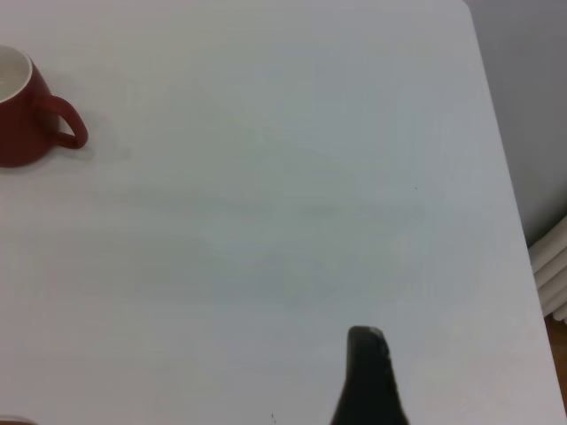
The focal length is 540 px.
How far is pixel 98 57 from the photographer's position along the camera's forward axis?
24.42 inches

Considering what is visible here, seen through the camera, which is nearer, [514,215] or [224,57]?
[514,215]

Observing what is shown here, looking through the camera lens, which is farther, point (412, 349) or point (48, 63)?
point (48, 63)

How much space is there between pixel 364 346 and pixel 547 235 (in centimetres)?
112.2

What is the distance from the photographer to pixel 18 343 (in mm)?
457

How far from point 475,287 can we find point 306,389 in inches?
7.57

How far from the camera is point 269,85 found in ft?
2.046

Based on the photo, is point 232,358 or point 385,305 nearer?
point 232,358

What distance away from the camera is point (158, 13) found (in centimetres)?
66.3

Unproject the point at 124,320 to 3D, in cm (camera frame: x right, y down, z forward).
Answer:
(-13.5, 9.1, 47.3)

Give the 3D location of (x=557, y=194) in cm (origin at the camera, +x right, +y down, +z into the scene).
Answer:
(54.2, -4.4, 105.8)

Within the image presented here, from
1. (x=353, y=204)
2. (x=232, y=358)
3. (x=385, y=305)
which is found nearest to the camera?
(x=232, y=358)

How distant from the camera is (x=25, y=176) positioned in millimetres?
535

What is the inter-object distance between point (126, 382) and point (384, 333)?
227mm

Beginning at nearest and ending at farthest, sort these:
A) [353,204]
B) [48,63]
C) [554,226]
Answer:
[353,204]
[48,63]
[554,226]

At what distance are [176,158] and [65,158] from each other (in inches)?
4.35

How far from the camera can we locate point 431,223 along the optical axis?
0.551 meters

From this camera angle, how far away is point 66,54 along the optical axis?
2.024 feet

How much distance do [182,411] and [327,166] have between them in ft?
0.929

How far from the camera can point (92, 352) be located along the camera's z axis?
1.502ft

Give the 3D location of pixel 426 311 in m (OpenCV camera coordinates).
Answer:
(0.137, 0.088, 0.503)

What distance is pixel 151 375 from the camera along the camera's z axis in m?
0.453

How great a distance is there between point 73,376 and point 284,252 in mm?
212
